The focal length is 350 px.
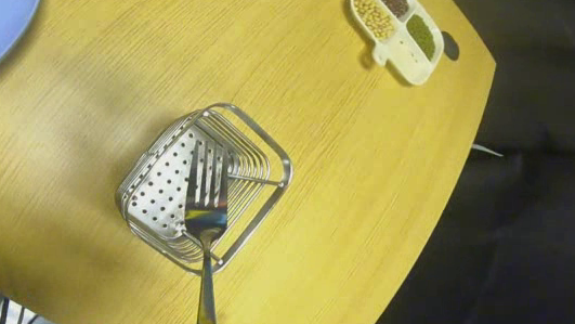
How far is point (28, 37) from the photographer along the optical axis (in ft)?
0.733

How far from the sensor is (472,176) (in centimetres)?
67.7

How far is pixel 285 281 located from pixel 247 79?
0.226 m

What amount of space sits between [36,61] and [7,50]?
3.1cm

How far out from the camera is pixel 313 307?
0.354m

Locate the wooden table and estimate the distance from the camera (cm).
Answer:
(70, 154), 23.9 cm

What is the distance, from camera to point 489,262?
0.559 meters

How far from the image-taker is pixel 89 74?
0.819 ft

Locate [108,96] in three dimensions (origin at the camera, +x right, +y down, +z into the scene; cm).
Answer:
(-13.8, -6.6, 25.7)

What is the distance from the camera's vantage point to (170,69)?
0.286m

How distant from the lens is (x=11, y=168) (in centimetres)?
21.3

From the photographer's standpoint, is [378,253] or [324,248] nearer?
[324,248]

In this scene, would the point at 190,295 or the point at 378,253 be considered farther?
the point at 378,253

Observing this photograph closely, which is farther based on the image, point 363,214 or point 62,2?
point 363,214

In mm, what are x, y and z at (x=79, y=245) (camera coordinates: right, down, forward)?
(-163, 71, 238)

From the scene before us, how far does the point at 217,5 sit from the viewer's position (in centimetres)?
31.2

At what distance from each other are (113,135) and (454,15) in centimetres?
58.7

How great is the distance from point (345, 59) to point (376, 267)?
27.5 centimetres
